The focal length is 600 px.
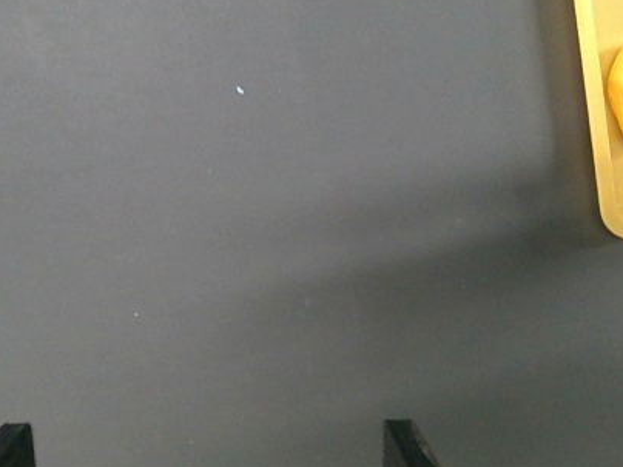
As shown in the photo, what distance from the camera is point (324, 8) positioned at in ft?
1.64

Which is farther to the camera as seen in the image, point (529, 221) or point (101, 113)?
point (529, 221)

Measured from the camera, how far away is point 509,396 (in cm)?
61.2

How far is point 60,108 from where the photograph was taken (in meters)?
0.49

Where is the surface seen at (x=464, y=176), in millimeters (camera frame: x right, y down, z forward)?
(135, -51, 551)

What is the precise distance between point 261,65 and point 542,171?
269 mm

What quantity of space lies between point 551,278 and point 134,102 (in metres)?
0.41

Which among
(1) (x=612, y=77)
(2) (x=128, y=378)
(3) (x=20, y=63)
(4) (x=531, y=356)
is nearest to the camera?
(3) (x=20, y=63)

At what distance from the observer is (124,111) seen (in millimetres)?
496

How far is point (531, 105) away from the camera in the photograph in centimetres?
54.3

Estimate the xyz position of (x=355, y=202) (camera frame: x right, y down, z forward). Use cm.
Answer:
(3.8, -2.8, 54.3)

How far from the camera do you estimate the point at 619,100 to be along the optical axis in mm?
517

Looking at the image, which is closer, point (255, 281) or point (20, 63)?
point (20, 63)

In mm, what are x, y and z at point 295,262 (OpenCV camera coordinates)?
(-16, 27, 550)

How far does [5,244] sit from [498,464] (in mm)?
530

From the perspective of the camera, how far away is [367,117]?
526 millimetres

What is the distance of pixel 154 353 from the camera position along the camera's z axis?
1.817 ft

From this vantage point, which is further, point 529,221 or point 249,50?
point 529,221

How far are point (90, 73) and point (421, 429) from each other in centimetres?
45.9

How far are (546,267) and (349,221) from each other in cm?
19.3

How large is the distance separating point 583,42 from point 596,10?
0.144ft

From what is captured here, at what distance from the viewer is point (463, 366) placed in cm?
59.7

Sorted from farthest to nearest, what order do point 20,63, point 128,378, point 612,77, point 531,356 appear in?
point 531,356
point 128,378
point 612,77
point 20,63
